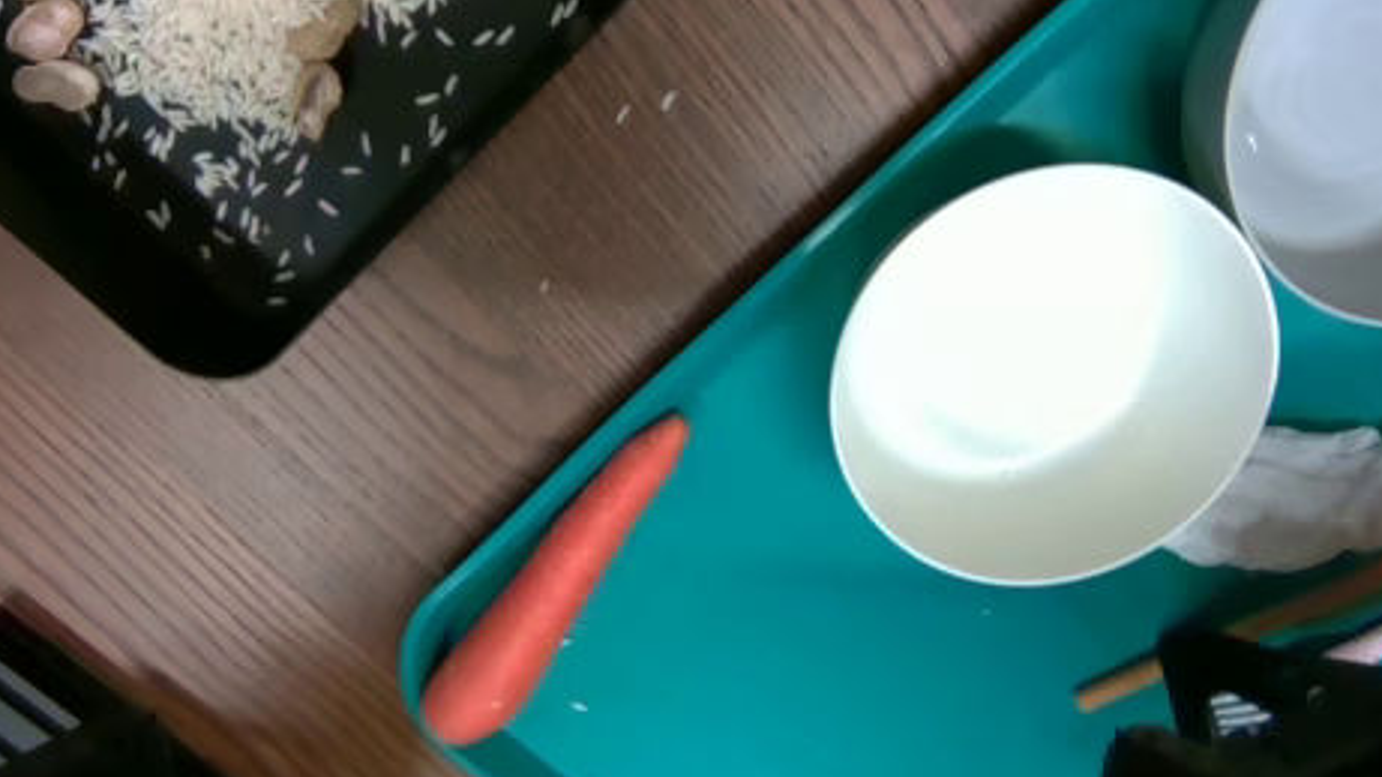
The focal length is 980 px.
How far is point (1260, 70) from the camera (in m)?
0.271
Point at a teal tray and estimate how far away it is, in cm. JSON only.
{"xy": [819, 775], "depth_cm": 36.5}
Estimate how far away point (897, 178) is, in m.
0.277
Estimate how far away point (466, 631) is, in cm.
33.1
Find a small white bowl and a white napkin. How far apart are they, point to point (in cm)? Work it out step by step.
Small white bowl: at (1050, 385), depth ≈ 30.2 cm
White napkin: at (1332, 493), depth ≈ 30.8 cm
Offset across the image ≈ 10.0 cm
Depth offset = 30.8 - 30.2 = 0.6 cm
Distance = sqrt(offset across the image^2 + depth offset^2) = sqrt(10.0^2 + 0.6^2) = 10.0 cm
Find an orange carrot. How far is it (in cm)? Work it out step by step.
Location: (493, 670)
Edges: (442, 735), (687, 428)
Span in pixels = sqrt((687 - 442)^2 + (735 - 428)^2) = 393 px
Actual span ≈ 13.1 cm
Distance from the camera = focal length * actual span / span in pixels = 980 * 13.1 / 393 = 32.7 cm
